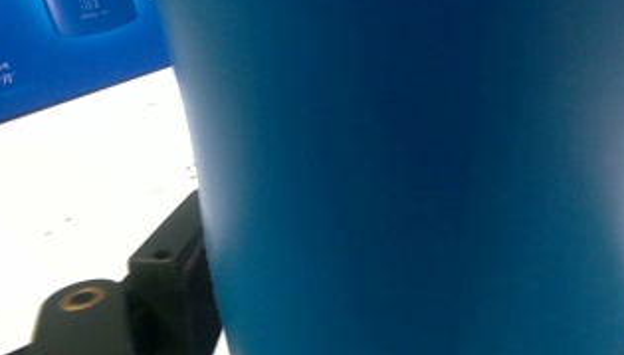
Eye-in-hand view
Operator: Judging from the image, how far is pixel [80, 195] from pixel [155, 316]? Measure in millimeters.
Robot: ~209 mm.
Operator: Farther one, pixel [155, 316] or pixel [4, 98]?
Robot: Pixel [4, 98].
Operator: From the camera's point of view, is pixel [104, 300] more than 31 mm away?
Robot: Yes.
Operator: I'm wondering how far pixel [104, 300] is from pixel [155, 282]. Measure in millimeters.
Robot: ~8 mm.
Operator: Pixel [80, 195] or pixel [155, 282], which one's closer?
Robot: Pixel [155, 282].
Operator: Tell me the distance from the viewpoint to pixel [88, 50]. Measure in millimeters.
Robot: ~379 mm.
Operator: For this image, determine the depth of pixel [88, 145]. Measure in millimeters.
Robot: ~306 mm.
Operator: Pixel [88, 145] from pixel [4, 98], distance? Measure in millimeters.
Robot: ~111 mm.
